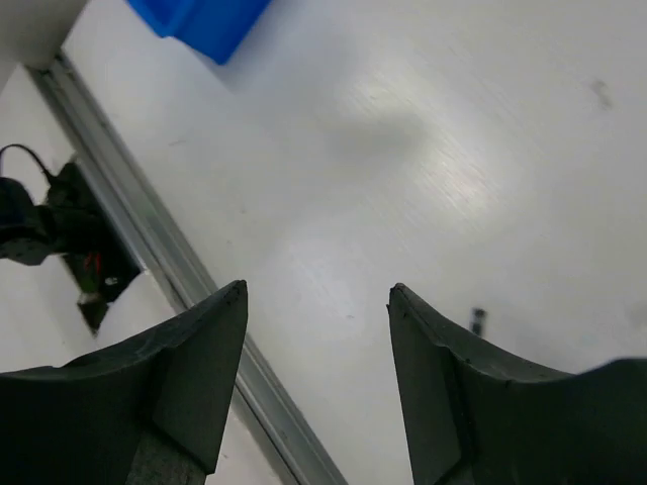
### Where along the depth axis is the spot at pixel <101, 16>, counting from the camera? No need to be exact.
Around 0.52 m

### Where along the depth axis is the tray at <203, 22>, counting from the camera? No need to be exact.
Around 0.38 m

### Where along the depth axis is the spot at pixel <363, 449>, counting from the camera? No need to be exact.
Around 0.38 m

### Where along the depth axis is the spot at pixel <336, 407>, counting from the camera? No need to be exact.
Around 0.39 m

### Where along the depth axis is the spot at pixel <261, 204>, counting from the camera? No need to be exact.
Around 0.42 m

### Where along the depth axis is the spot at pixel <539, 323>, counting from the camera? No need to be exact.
Around 0.32 m

